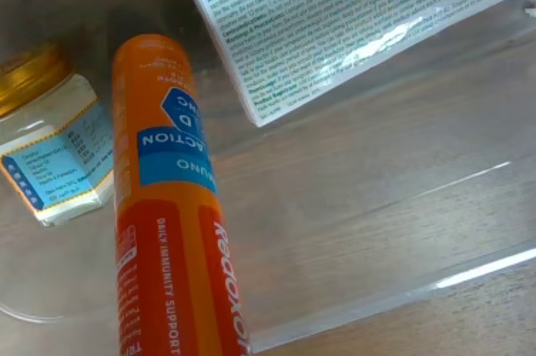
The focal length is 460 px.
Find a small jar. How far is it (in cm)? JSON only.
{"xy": [36, 118], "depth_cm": 13.6}
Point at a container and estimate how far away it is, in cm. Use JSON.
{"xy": [466, 163], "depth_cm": 20.2}
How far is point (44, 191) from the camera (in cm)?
14.9
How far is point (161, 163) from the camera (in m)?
0.112
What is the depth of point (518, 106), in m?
0.190
